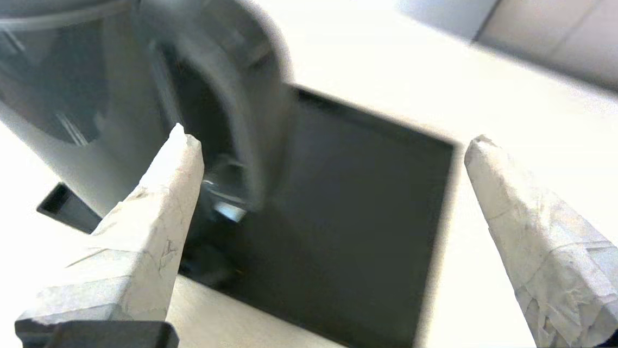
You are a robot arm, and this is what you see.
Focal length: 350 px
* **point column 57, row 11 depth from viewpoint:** 10.6 centimetres
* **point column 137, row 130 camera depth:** 15.6 centimetres
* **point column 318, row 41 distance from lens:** 46.1 centimetres
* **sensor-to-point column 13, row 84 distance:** 12.1 centimetres
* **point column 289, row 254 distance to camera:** 31.3 centimetres
